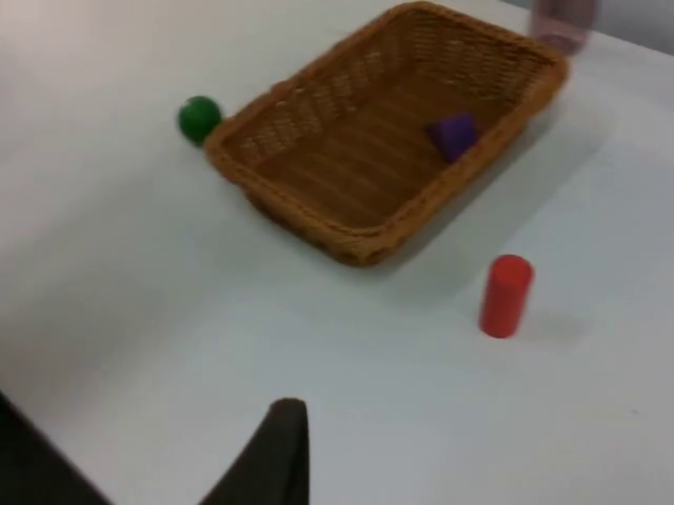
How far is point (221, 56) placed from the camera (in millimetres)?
723

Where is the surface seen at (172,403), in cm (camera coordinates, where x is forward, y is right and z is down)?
(43.2, -11.0, 8.9)

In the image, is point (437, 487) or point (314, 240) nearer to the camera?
point (437, 487)

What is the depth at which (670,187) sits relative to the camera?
562 millimetres

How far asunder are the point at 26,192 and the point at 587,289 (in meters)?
0.48

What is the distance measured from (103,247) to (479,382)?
317 millimetres

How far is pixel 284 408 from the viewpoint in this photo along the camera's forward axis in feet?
0.36

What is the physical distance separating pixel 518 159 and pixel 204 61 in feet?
1.18

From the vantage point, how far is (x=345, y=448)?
16.00 inches

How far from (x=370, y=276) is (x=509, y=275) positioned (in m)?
0.12

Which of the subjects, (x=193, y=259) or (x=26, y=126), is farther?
(x=26, y=126)

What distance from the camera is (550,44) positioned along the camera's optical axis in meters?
0.69

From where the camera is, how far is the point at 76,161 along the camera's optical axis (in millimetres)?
606

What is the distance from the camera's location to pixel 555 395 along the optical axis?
429mm

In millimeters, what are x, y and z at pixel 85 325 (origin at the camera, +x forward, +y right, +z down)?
(477, -185, 41)

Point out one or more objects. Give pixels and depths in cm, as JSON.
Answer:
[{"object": "block", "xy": [455, 133], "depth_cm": 54.3}, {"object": "basket", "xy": [453, 184], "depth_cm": 48.3}]

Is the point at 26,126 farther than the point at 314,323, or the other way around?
the point at 26,126

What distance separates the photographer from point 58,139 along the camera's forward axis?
0.63 metres
